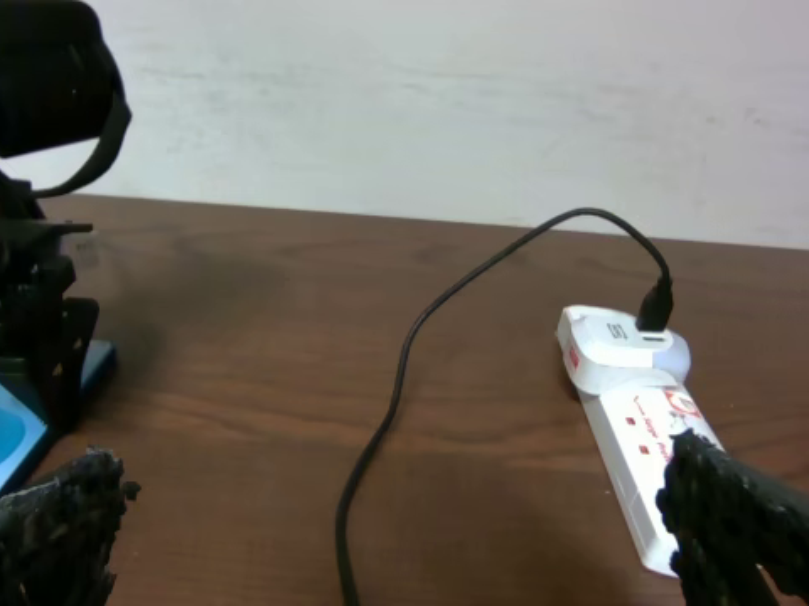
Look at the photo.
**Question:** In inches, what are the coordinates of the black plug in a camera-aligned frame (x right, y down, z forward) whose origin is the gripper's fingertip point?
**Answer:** (6.6, -1.3, 9.1)

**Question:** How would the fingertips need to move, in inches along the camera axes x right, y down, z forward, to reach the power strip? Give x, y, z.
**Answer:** (5.8, 0.1, 8.9)

